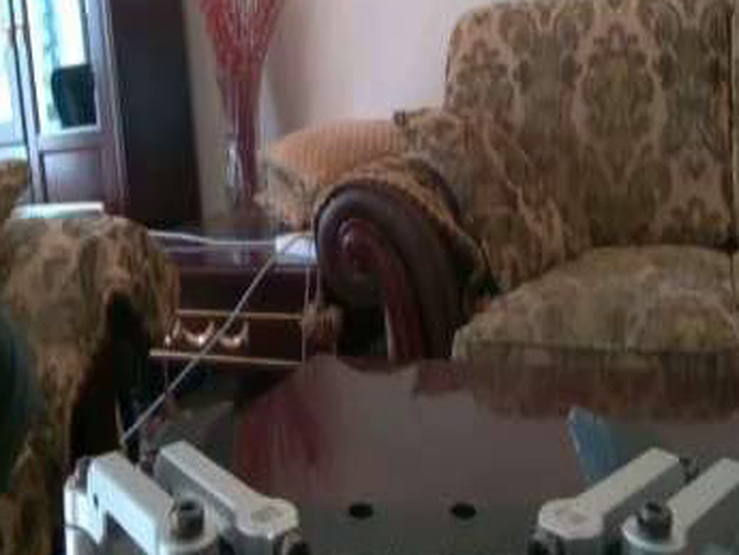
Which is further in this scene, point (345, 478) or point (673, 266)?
point (673, 266)

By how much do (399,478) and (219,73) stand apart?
202.1 cm

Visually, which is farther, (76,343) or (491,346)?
(491,346)

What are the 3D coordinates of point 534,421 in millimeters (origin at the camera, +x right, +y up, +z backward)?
(181, -117, -781)

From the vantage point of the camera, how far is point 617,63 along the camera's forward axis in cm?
182.6

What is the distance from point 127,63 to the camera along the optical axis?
8.167 ft

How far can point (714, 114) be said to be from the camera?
173.8cm

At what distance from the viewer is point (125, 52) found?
2.477m

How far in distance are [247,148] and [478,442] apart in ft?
6.280

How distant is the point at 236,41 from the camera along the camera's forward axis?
2.479 m

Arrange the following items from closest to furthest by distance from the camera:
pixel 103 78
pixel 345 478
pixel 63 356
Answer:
pixel 345 478 → pixel 63 356 → pixel 103 78

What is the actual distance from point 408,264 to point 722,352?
0.617 metres

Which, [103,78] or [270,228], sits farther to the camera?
[103,78]

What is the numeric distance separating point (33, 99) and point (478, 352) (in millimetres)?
2020

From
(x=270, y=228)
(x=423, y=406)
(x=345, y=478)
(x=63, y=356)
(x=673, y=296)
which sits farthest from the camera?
(x=270, y=228)

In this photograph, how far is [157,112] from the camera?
2.636m

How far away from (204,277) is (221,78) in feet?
2.771

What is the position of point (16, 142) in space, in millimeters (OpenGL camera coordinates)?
(-1339, 383, -2578)

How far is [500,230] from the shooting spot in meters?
1.556

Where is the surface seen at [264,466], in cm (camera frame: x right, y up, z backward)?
(-11.1, -14.7, -74.7)

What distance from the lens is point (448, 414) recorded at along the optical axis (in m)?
0.819

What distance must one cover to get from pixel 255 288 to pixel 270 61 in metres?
1.084

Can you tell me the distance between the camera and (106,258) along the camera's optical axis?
121.2 centimetres
